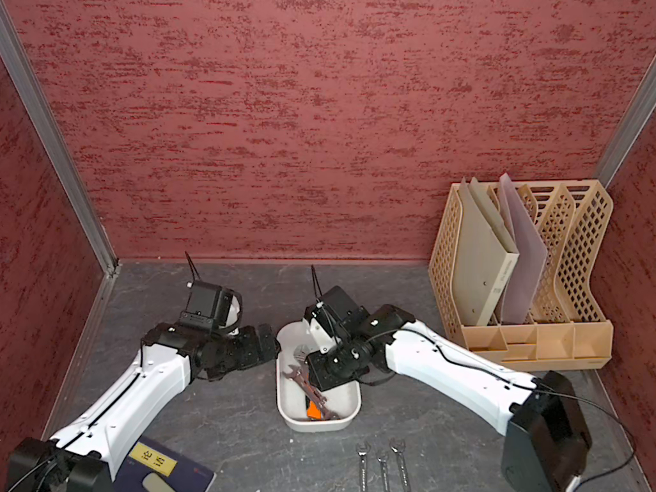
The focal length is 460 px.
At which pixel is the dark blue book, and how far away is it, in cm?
(186, 479), 86.6 cm
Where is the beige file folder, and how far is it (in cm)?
(486, 264), 86.5 cm
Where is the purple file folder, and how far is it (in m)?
(518, 299), 1.008 m
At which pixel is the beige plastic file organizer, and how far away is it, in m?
(566, 325), 0.995 m
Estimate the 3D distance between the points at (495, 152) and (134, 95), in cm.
76.9
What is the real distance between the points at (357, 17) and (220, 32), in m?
0.24
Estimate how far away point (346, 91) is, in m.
0.91
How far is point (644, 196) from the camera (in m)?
0.94
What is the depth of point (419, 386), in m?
1.00
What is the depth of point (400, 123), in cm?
96.0
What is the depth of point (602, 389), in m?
1.06
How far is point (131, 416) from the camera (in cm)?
49.9
